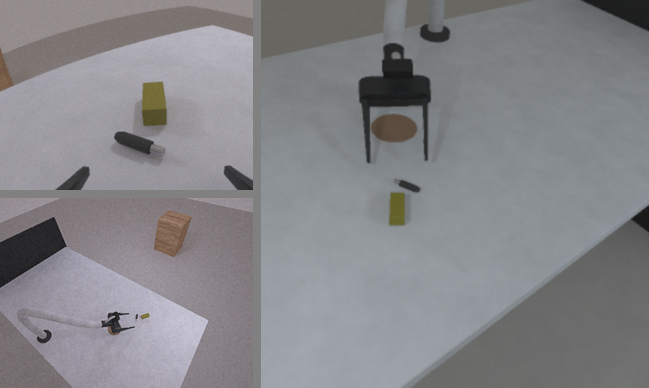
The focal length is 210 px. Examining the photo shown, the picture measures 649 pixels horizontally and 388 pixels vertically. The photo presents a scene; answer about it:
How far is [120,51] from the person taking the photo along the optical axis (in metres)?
0.44

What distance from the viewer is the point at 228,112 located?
22.5 cm

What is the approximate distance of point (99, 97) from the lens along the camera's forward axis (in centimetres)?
29.0

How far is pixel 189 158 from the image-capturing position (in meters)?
0.18

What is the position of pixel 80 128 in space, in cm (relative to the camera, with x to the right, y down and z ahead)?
(-5.2, 3.8, 23.7)

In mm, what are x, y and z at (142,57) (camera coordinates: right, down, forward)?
(30, -72, 398)

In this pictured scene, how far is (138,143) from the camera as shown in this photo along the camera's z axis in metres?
0.19

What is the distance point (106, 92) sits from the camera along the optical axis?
30.0cm

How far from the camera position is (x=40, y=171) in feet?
0.61

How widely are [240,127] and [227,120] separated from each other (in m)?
0.02

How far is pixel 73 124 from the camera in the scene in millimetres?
246

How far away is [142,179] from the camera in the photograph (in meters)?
0.17

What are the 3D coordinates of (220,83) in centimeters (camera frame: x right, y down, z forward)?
(13.4, -1.8, 28.1)
